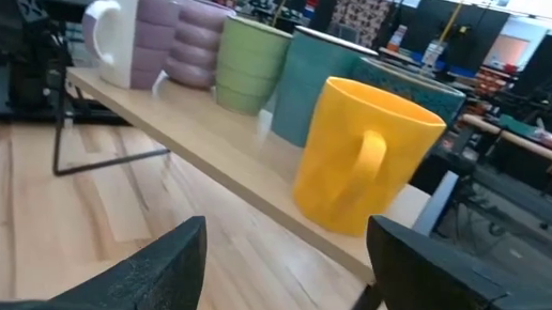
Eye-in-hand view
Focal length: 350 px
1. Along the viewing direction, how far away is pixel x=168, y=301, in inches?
2.7 inches
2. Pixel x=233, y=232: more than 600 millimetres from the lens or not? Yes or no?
no
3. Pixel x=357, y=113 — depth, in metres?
0.222 metres
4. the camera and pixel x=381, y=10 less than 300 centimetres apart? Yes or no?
no
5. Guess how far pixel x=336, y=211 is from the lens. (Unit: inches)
9.6 inches
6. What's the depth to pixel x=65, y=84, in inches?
15.9 inches
